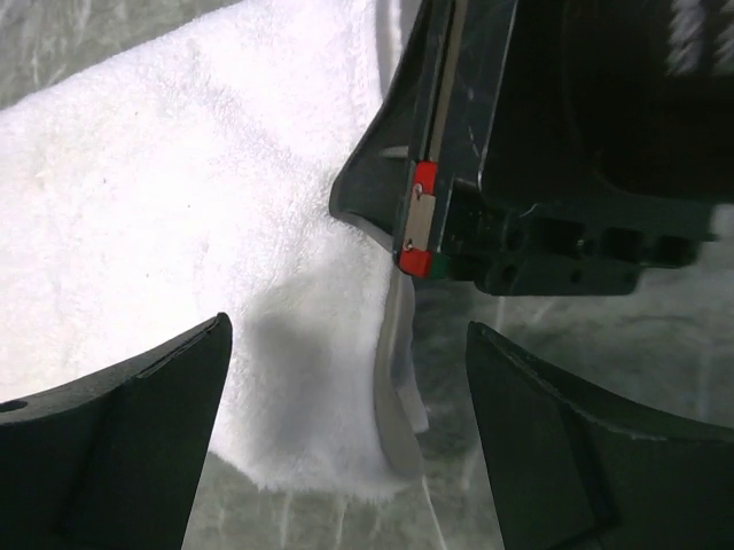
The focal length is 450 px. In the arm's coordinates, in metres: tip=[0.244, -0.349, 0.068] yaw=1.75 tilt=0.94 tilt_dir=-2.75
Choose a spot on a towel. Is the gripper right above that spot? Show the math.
Towel: at (166, 177)
Going straight down, the gripper lands at: (349, 330)
Offset right in the picture: about -0.099 m
Offset up in the picture: about 0.065 m
Picture right, in the arm's axes = (cos(yaw), sin(yaw)) = (cos(1.75), sin(1.75)) = (-0.178, 0.984)
Picture up, in the arm's axes = (-sin(yaw), cos(yaw)) = (-0.984, -0.178)
Move = offset right * picture right + offset up * picture up = -0.099 * (-0.178, 0.984) + 0.065 * (-0.984, -0.178) = (-0.046, -0.109) m
Target = tip + move = (0.244, -0.349) + (-0.046, -0.109) = (0.198, -0.458) m
Distance to move = sqrt((-0.046)^2 + (-0.109)^2) = 0.118 m
Lined up (within 0.02 m)? 0.118 >= 0.02, so no
